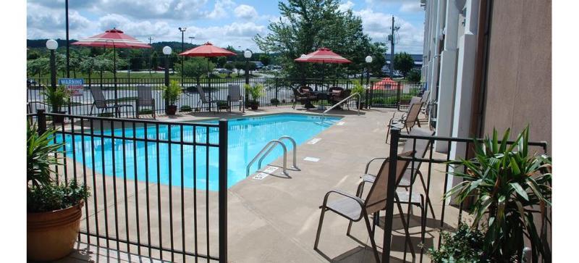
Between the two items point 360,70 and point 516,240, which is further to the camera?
point 360,70

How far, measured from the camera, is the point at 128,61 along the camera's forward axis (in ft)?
130

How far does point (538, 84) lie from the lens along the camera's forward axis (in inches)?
122

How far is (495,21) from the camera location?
4742 millimetres

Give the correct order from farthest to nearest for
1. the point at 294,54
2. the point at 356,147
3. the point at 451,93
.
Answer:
the point at 294,54
the point at 356,147
the point at 451,93

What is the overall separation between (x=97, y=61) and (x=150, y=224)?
34480mm

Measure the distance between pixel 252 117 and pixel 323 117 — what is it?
251 centimetres

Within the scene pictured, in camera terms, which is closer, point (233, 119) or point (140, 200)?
point (140, 200)

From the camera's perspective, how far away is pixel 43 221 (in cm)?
345

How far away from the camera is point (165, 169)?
8812 mm

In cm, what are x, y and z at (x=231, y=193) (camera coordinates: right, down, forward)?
(-79, 85, 576)

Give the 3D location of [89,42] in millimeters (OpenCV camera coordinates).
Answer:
(-6448, -2868, 13656)

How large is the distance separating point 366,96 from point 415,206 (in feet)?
38.2

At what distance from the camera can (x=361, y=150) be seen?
893 cm

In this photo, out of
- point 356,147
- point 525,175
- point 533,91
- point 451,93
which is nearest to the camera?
point 525,175

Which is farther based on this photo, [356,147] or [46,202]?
[356,147]

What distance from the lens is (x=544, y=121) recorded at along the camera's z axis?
9.75ft

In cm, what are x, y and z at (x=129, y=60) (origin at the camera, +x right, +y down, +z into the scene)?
(-1515, -670, 4006)

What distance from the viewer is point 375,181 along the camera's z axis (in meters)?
3.60

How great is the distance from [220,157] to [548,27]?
2.56 m

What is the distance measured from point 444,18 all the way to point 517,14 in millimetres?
9739

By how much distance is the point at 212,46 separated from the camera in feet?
52.5

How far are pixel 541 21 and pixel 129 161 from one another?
324 inches
